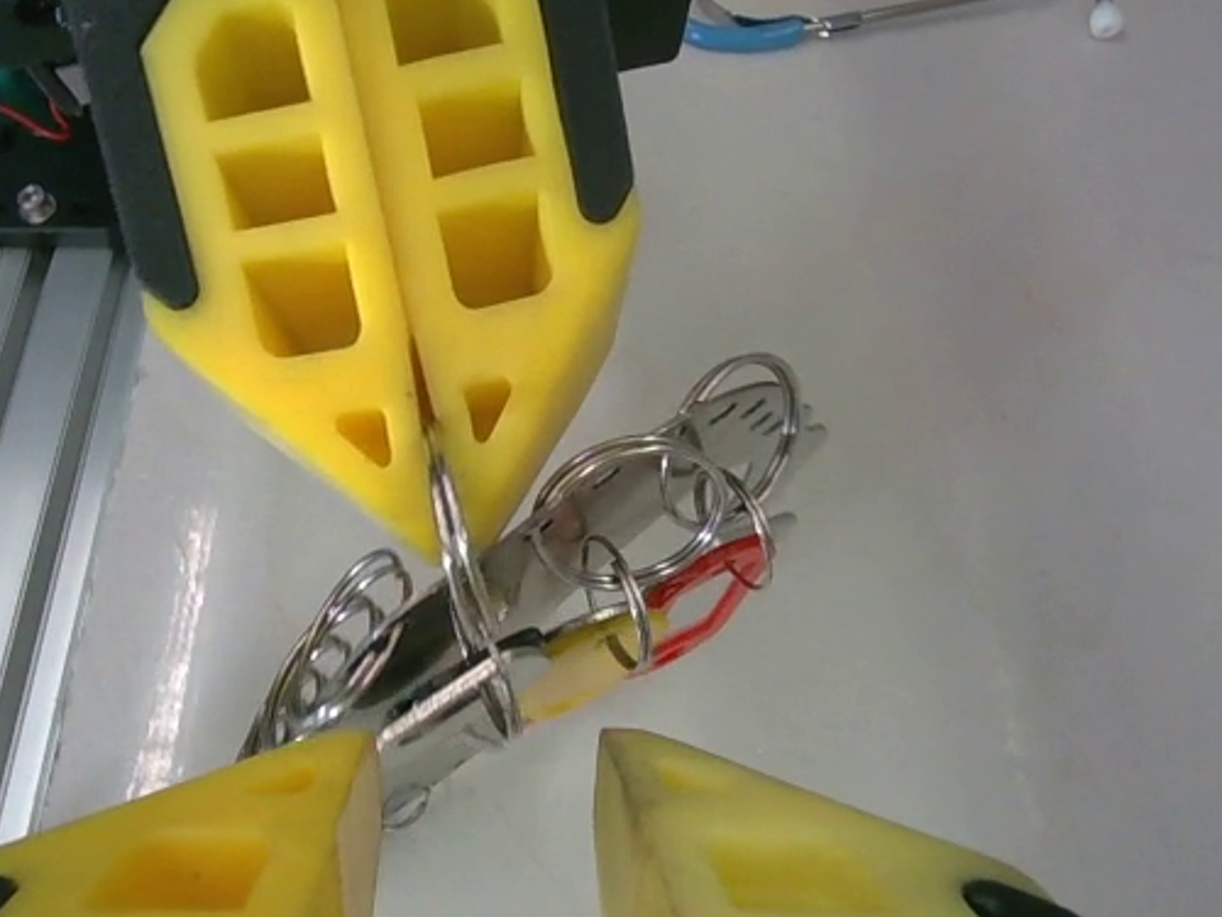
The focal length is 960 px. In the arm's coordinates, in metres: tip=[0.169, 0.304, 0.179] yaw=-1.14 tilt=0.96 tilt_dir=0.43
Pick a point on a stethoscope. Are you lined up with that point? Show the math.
Stethoscope: pixel (717, 30)
Going straight down, the gripper lands at: (486, 886)
Error right in the picture ≈ 0.089 m
Error up in the picture ≈ 0.306 m
Picture right, in the arm's axes = (cos(yaw), sin(yaw)) = (cos(-1.14), sin(-1.14)) = (0.418, -0.909)
Picture up, in the arm's axes = (-sin(yaw), cos(yaw)) = (0.909, 0.418)
Move = error right · picture right + error up · picture up = 0.089 · (0.418, -0.909) + 0.306 · (0.909, 0.418) = (0.315, 0.047) m
New position = tip + move = (0.169, 0.304) + (0.315, 0.047) = (0.484, 0.351) m
Distance to move = √(0.315² + 0.047²) = 0.318 m
Lined up (within 0.02 m)? 0.318 ≥ 0.02, so no
